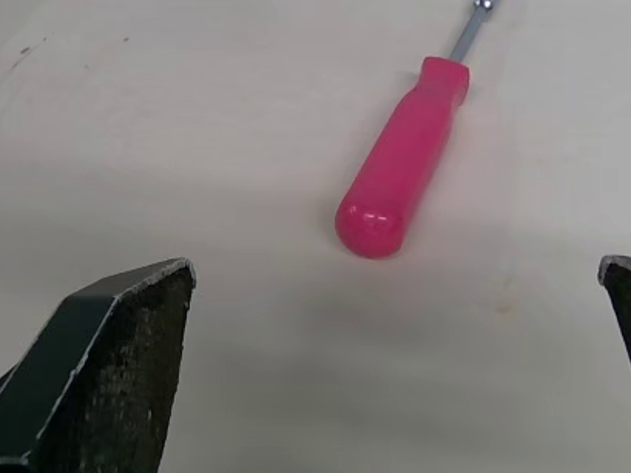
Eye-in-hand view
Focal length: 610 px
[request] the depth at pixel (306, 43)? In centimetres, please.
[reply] approx. 26.0 centimetres
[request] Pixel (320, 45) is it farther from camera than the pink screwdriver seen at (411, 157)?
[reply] yes
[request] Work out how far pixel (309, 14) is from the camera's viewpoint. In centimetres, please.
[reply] approx. 27.3 centimetres
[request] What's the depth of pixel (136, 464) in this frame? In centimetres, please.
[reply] approx. 7.4 centimetres
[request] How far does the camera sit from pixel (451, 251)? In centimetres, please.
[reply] approx. 18.8 centimetres
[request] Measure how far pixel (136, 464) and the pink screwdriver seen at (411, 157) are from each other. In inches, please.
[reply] approx. 5.5 inches
